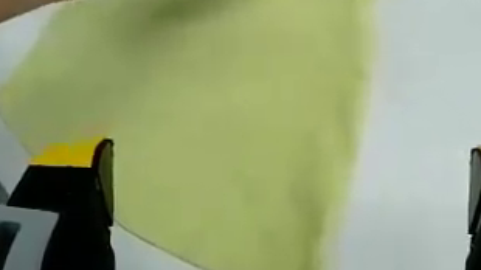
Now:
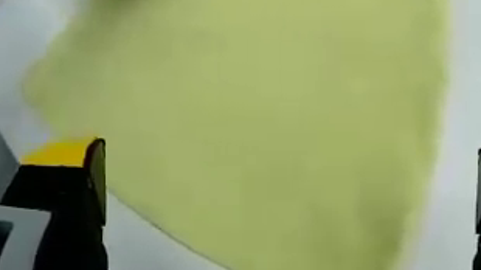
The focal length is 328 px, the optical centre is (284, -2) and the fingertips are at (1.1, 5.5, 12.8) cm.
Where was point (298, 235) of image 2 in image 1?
[237, 223]
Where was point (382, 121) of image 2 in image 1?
[305, 117]
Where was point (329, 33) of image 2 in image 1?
[258, 38]
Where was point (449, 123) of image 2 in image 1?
[370, 116]
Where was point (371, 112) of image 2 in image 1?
[295, 109]
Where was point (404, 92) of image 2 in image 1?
[325, 90]
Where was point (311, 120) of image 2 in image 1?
[242, 118]
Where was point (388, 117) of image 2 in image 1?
[311, 113]
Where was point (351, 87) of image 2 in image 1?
[277, 87]
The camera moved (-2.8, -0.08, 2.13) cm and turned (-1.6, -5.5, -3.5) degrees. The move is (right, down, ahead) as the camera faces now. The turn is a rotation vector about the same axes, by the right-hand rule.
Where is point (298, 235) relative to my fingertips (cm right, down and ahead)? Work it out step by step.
Same point in image 1: (237, 223)
Lens distortion: too large to triangulate
Estimated depth ≈ 13.5 cm
Right of the camera ≈ 0.7 cm
Down from the camera ≈ 12.0 cm
From the fingertips = (right, down, depth) - fingertips = (0.7, 12.0, 13.5) - (1.1, 5.5, 12.8) = (-0.4, 6.5, 0.7) cm
Between the fingers? no
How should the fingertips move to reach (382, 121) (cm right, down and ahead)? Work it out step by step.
Same point in image 1: (305, 117)
Lens distortion: too large to triangulate
Estimated depth ≈ 17.1 cm
Right of the camera ≈ 5.5 cm
Down from the camera ≈ 7.0 cm
From the fingertips = (right, down, depth) - fingertips = (5.5, 7.0, 17.1) - (1.1, 5.5, 12.8) = (4.4, 1.5, 4.3) cm
Between the fingers? no
